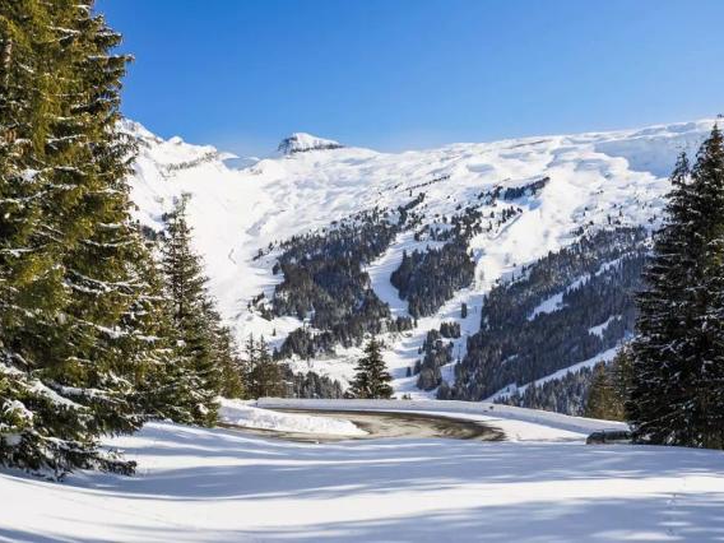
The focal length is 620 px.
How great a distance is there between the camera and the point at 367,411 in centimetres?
4044

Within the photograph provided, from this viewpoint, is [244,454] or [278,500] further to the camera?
[244,454]

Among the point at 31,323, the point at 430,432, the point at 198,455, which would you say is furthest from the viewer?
the point at 430,432

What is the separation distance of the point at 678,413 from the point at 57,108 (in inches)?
784

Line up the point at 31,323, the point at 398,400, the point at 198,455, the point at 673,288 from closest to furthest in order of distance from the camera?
the point at 31,323 → the point at 198,455 → the point at 673,288 → the point at 398,400

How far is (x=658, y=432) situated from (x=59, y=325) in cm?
1957

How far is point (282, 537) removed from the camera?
24.1ft

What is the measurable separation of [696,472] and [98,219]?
36.4ft

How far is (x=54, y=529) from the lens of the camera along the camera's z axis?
6631 mm

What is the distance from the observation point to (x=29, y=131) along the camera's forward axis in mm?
9261

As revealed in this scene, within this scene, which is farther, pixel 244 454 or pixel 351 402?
pixel 351 402

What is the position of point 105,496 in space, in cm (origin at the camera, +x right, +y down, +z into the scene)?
(-380, 333, 919)

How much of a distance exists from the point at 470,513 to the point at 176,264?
22.4 m

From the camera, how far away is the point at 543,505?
26.4ft

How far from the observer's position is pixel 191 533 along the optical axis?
7.37 m

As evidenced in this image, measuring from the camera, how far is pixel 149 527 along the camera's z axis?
7.45 meters

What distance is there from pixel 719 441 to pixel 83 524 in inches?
809

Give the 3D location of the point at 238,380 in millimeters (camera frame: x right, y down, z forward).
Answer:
(-9964, 8824, 50303)

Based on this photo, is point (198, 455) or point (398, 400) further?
point (398, 400)

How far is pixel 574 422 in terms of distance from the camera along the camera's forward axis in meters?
33.5

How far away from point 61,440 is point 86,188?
405 cm

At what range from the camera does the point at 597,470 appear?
423 inches

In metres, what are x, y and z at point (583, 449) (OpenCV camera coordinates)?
(4.91, 3.95, 13.83)
